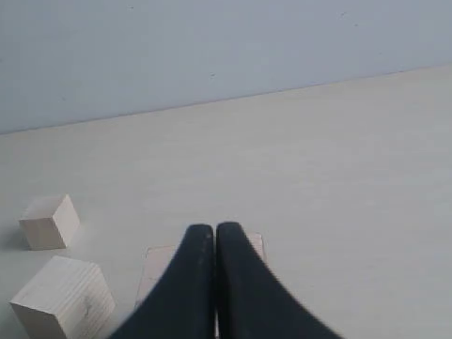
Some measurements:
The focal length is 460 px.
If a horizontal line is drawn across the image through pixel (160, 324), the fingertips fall above it.
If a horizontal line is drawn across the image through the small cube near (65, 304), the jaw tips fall above it.
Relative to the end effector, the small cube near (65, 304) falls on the left.
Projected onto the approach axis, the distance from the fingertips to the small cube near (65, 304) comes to 0.172 m.
